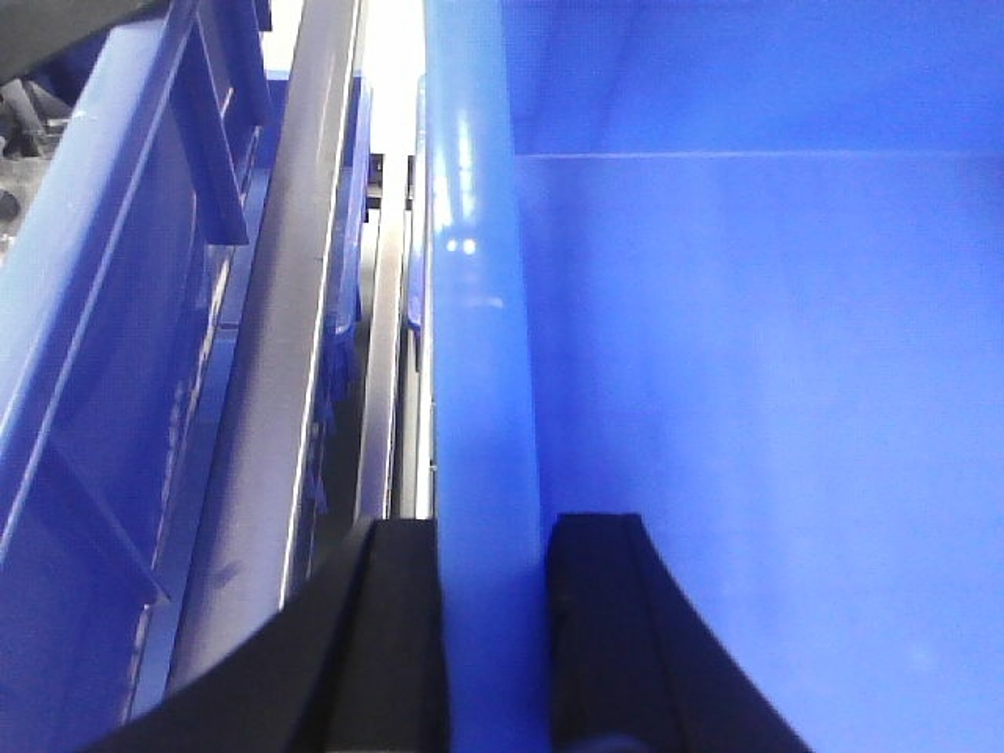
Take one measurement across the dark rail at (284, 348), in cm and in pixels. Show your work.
Physical size: about 3.7 cm
Edge pixels: (239, 339), (319, 355)
Apparent size = sqrt((319 - 239)^2 + (355 - 339)^2) = 82 px
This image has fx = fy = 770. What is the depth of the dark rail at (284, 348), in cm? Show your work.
Distance from the camera = focal length * physical size / apparent size = 770 * 3.7 / 82 = 34.7 cm
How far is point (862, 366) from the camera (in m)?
0.297
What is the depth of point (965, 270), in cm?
31.6
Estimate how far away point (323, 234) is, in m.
0.383
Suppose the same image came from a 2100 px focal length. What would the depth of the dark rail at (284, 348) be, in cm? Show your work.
Distance from the camera = focal length * physical size / apparent size = 2100 * 3.7 / 82 = 94.8 cm
